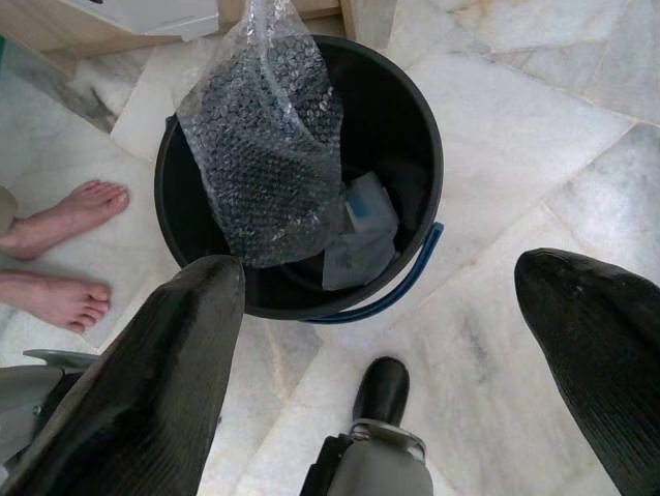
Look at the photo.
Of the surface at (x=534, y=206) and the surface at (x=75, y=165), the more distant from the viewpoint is the surface at (x=75, y=165).
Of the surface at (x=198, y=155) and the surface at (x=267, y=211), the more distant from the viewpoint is the surface at (x=267, y=211).
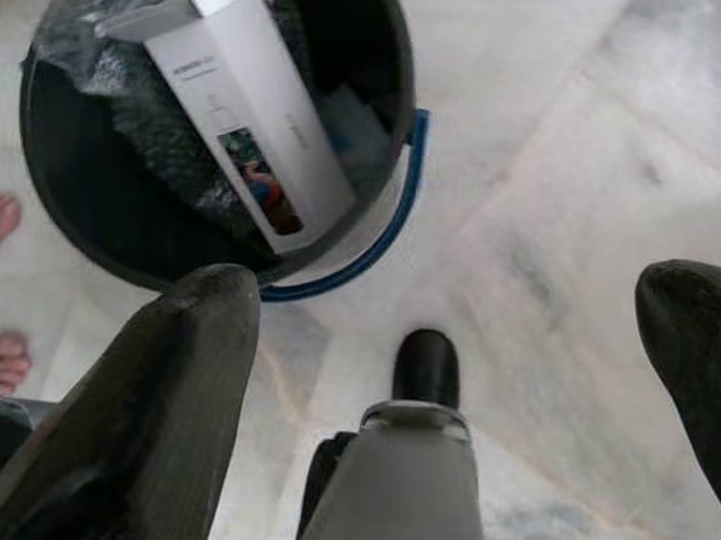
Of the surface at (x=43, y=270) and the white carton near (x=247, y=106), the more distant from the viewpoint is the surface at (x=43, y=270).
